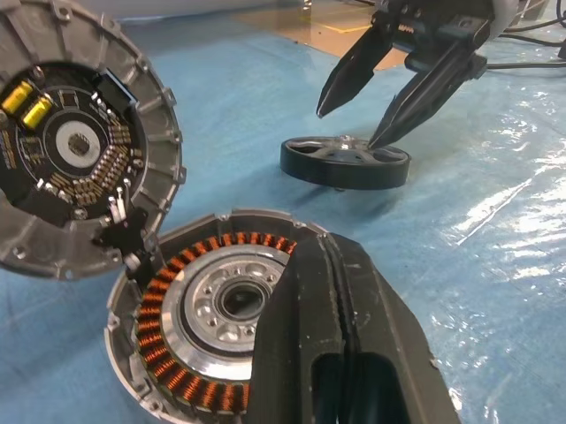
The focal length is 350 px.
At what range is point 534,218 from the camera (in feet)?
0.735

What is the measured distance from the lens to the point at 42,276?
0.107 m

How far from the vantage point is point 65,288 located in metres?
0.165

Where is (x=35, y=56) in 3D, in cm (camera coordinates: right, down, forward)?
(-7.6, -4.9, 10.4)

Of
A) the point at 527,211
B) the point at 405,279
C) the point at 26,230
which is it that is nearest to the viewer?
the point at 26,230

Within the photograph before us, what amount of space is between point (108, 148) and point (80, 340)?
82 mm

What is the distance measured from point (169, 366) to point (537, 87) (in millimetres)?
483

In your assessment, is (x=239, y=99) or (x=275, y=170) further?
(x=239, y=99)

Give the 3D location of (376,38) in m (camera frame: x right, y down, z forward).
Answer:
(0.063, -0.121, 0.234)

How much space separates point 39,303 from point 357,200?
0.607 feet

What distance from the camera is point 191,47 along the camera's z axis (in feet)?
1.567

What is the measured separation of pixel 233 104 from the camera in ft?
1.111

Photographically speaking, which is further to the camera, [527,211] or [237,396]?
[527,211]

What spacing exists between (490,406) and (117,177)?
171mm

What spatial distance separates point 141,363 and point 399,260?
0.139 meters

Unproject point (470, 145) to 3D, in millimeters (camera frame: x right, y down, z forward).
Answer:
(160, -60, 295)

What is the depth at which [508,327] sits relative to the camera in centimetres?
16.3

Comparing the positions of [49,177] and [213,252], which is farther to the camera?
[213,252]

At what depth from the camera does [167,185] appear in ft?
0.500

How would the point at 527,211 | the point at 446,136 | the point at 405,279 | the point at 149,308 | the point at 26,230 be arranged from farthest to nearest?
the point at 446,136
the point at 527,211
the point at 405,279
the point at 149,308
the point at 26,230

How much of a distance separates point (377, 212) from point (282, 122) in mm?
136

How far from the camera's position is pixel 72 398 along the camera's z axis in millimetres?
128

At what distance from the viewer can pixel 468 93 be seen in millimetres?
380
